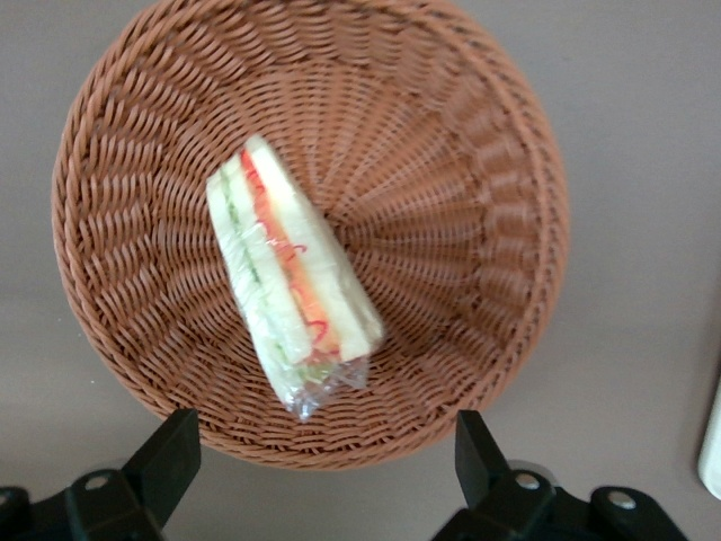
What distance is the sandwich from the camera at?
20.8 cm

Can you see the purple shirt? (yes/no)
No

